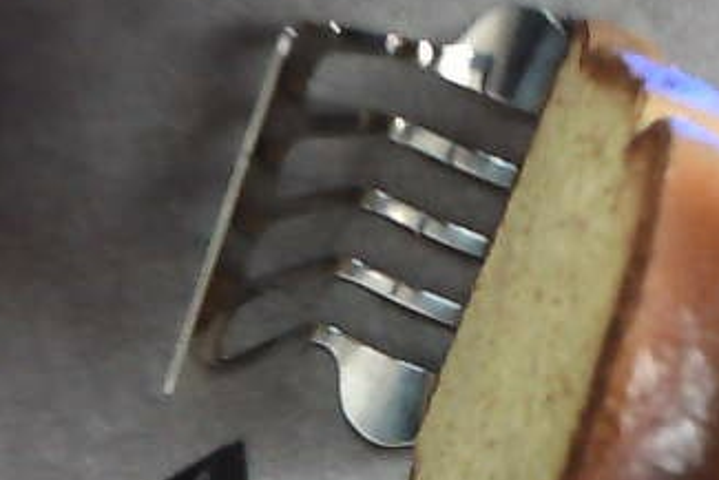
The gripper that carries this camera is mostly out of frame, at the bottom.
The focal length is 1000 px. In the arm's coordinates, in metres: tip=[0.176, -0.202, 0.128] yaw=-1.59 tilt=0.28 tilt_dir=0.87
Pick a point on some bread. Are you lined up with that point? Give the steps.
Bread: at (560, 425)
Where the gripper would land: (509, 472)
Gap right in the image ≈ 0.011 m
Gap up in the image ≈ 0.014 m
Image right, in the arm's axes = (cos(yaw), sin(yaw)) = (cos(-1.59), sin(-1.59)) = (-0.019, -1.000)
Image up, in the arm's axes = (-sin(yaw), cos(yaw)) = (1.000, -0.019)
Move = gap right × image right + gap up × image up = 0.011 × (-0.019, -1.000) + 0.014 × (1.000, -0.019) = (0.014, -0.011) m
New position = tip + move = (0.176, -0.202) + (0.014, -0.011) = (0.190, -0.213) m
Distance to move = √(0.014² + (-0.011)²) = 0.018 m
Lined up (within 0.02 m)? 0.018 < 0.02, so yes
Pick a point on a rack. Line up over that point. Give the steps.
Rack: at (401, 290)
Where the gripper would land: (509, 472)
Gap right in the image ≈ -0.054 m
Gap up in the image ≈ -0.001 m
Image right, in the arm's axes = (cos(yaw), sin(yaw)) = (cos(-1.59), sin(-1.59)) = (-0.019, -1.000)
Image up, in the arm's axes = (-sin(yaw), cos(yaw)) = (1.000, -0.019)
Move = gap right × image right + gap up × image up = -0.054 × (-0.019, -1.000) + (-0.001) × (1.000, -0.019) = (0.000, 0.054) m
New position = tip + move = (0.176, -0.202) + (0.000, 0.054) = (0.176, -0.148) m
Distance to move = √(0.000² + 0.054²) = 0.054 m
Already lined up (within 0.02 m)? 0.054 ≥ 0.02, so no
